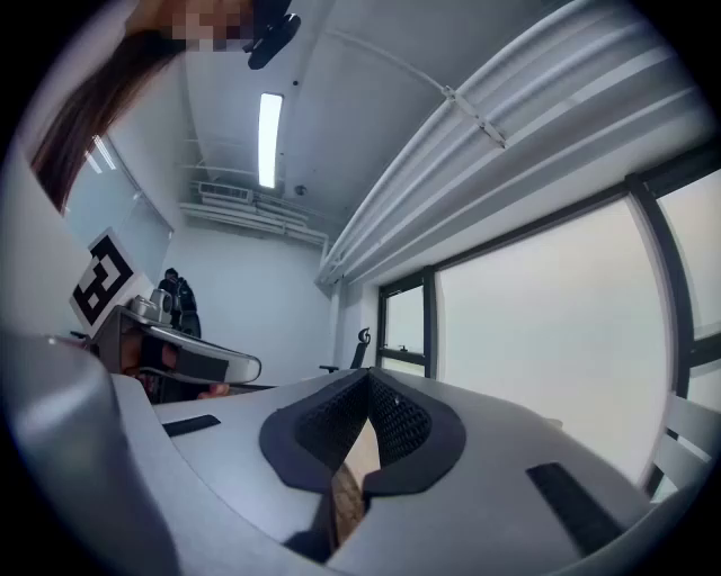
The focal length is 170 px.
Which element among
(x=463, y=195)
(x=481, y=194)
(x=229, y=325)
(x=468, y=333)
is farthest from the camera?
(x=229, y=325)

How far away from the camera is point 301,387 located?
0.232 feet

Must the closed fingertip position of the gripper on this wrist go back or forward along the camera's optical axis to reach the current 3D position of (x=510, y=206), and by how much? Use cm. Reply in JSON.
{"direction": "forward", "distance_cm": 62.3}

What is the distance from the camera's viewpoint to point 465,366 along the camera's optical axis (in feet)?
3.775

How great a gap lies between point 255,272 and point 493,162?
130.63 inches

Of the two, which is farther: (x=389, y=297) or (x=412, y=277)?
(x=389, y=297)

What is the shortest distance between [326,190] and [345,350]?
8.575 ft

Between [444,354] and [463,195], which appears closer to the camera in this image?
[463,195]

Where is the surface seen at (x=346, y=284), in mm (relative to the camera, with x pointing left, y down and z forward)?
(360, -18, 3006)

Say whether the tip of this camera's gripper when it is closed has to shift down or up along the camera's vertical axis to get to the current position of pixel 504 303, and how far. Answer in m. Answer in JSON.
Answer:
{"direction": "down", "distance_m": 0.073}

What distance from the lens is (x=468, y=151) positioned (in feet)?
2.234

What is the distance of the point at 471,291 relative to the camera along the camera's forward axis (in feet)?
4.111

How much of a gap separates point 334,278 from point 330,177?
162.3cm

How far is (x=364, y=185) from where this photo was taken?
95.10 inches

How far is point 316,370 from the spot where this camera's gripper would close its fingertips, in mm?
3031

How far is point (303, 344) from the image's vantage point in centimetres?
268.6

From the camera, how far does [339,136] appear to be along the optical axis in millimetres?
1691

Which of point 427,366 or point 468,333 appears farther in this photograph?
point 427,366

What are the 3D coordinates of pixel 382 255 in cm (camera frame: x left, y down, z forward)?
(-18.7, -34.4, 197.9)

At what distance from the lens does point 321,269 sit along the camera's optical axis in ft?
8.374

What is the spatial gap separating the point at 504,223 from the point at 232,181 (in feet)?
12.302

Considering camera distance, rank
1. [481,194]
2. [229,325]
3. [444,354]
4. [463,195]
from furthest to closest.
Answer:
[229,325], [444,354], [463,195], [481,194]

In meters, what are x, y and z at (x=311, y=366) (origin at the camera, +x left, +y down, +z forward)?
(0.933, 1.376, 2.644)

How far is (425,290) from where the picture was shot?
1608 millimetres

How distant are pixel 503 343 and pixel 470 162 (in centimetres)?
114.5

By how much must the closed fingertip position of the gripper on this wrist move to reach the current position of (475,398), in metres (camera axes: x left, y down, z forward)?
(-0.059, 0.001, -0.043)

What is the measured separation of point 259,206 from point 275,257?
3.202 feet
